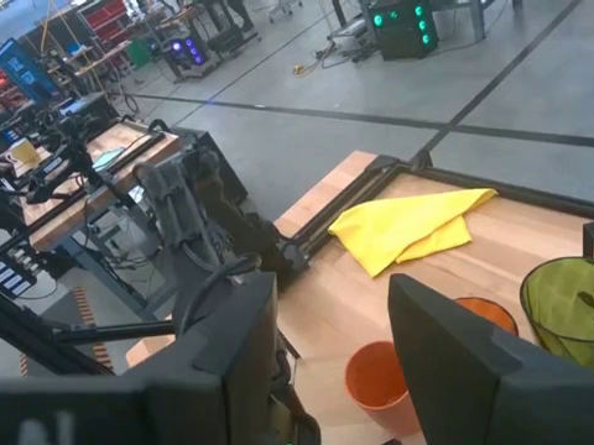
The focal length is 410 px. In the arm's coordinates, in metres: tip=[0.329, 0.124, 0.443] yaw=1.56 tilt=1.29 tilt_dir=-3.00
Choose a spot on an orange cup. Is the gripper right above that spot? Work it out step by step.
Orange cup: pixel (376, 388)
Spot straight below the gripper: below the image
Error right in the image: about -0.103 m
Error up in the image: about 0.175 m
Image right, in the arm's axes = (cos(yaw), sin(yaw)) = (cos(1.56), sin(1.56)) = (0.011, 1.000)
Image up, in the arm's axes = (-sin(yaw), cos(yaw)) = (-1.000, 0.011)
Move = error right * image right + error up * image up = -0.103 * (0.011, 1.000) + 0.175 * (-1.000, 0.011) = (-0.176, -0.101) m
Goal = tip + move = (0.329, 0.124) + (-0.176, -0.101) = (0.153, 0.023) m
Length of the move = sqrt((-0.176)^2 + (-0.101)^2) = 0.203 m
Lined up (within 0.02 m)? 0.203 >= 0.02, so no
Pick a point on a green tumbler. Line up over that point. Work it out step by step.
Green tumbler: pixel (583, 297)
Spot straight below the gripper: below the image
Error right in the image: about 0.127 m
Error up in the image: about 0.181 m
Image right, in the arm's axes = (cos(yaw), sin(yaw)) = (cos(1.56), sin(1.56)) = (0.011, 1.000)
Image up, in the arm's axes = (-sin(yaw), cos(yaw)) = (-1.000, 0.011)
Move = error right * image right + error up * image up = 0.127 * (0.011, 1.000) + 0.181 * (-1.000, 0.011) = (-0.180, 0.129) m
Goal = tip + move = (0.329, 0.124) + (-0.180, 0.129) = (0.149, 0.253) m
Length of the move = sqrt((-0.180)^2 + 0.129^2) = 0.221 m
Lined up before moving (within 0.02 m)? 0.221 >= 0.02, so no
